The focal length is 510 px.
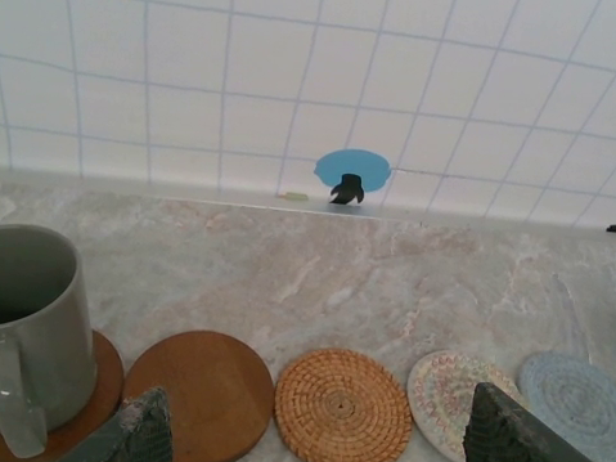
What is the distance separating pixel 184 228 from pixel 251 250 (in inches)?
2.87

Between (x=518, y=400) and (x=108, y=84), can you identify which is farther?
(x=108, y=84)

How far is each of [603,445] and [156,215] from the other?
0.45 meters

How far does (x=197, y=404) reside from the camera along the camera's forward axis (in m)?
0.36

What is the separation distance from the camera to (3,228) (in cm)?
30.0

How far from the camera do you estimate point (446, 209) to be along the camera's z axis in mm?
644

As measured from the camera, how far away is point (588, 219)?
671 mm

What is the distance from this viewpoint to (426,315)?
1.570ft

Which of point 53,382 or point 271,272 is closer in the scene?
point 53,382

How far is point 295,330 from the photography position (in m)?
0.44

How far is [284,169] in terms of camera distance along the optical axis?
59.1 cm

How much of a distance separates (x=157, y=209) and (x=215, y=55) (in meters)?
0.17

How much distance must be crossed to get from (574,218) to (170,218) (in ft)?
1.70

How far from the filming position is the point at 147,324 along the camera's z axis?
0.42 m

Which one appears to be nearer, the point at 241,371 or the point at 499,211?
the point at 241,371

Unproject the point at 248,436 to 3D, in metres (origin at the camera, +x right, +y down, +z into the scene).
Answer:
(-0.041, 0.143, 0.348)

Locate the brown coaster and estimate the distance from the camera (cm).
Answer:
[198, 398], 36.3 cm

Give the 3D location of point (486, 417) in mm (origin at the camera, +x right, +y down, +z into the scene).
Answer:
(30, 31, 84)

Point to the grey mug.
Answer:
[12,314]
